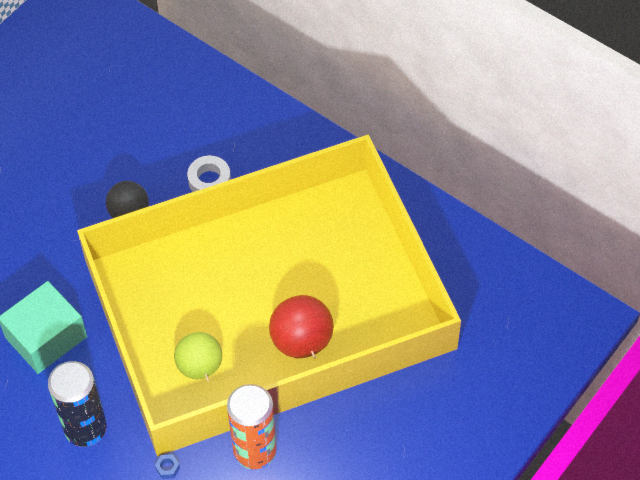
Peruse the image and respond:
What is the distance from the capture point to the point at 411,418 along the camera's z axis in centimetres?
199.6

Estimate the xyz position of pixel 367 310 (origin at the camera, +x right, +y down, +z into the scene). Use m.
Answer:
(0.061, 0.090, 2.072)

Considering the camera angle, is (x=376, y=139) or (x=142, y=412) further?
(x=376, y=139)

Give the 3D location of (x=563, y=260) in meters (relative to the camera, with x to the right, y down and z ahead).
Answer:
(0.370, 0.031, 2.458)

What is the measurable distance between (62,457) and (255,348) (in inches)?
10.84

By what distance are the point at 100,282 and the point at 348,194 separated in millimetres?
364

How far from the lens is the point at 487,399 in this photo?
200.8 cm

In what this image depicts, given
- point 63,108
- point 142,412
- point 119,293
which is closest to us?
point 142,412

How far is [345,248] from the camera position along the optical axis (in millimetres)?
2120

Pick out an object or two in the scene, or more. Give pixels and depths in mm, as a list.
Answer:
- nut (167, 460): 1963 mm

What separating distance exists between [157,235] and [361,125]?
1.794ft

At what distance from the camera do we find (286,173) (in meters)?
2.119

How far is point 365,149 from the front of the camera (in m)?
2.143

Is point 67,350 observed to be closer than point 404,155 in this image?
Yes

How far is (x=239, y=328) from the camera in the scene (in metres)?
2.061

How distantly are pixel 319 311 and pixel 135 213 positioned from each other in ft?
0.908

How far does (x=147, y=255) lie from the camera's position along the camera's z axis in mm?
2119

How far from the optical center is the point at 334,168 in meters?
2.153
